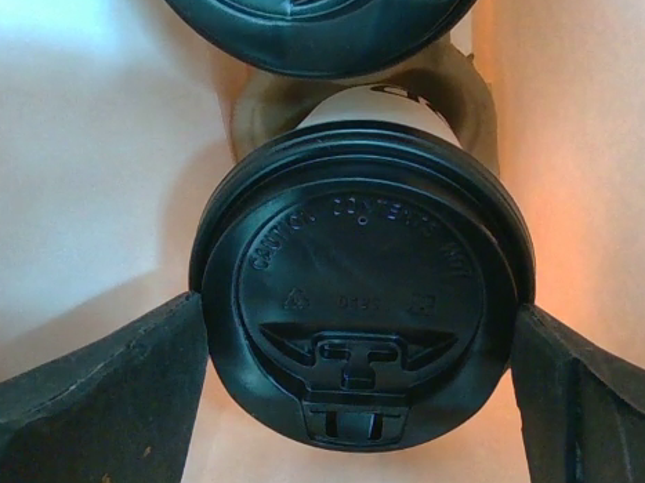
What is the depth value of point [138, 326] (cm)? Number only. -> 12.5
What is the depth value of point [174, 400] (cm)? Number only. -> 12.8
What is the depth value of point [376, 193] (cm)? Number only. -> 12.5
